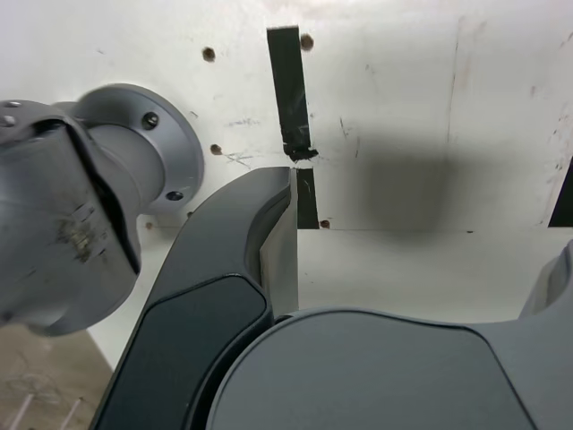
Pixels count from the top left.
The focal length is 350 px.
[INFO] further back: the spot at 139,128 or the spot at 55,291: spot at 139,128
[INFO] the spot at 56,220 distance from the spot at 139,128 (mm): 97
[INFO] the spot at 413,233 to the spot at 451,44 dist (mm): 133
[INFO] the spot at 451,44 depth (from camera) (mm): 196
